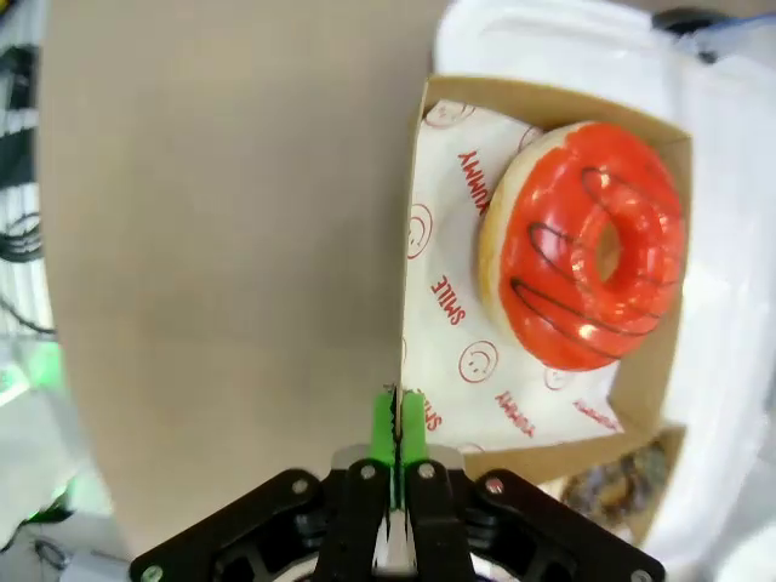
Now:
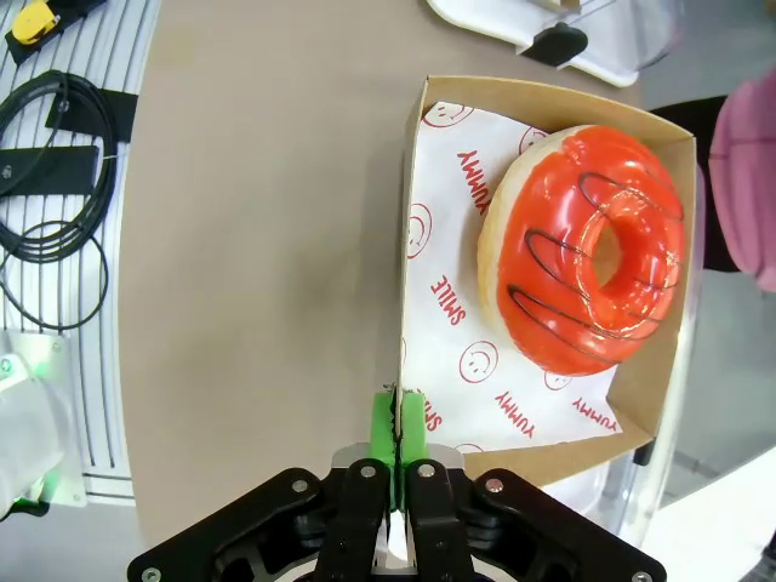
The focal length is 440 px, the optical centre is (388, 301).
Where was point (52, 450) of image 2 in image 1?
[62, 464]
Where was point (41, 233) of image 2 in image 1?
[23, 228]
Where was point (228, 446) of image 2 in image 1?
[213, 499]
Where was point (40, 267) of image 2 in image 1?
[27, 266]
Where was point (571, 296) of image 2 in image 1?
moved
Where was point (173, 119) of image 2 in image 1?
[86, 72]
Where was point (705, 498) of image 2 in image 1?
out of view
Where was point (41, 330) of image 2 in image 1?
[40, 335]
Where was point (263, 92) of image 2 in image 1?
[200, 4]
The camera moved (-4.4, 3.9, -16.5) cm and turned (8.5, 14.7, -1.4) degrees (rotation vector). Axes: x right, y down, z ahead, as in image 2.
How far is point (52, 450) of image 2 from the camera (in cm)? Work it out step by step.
In image 1: (62, 464)
Lens distortion: too large to triangulate
Depth ≈ 40.4 cm
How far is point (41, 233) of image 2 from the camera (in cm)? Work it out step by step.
In image 1: (23, 228)
Lens distortion: too large to triangulate
Depth ≈ 41.0 cm
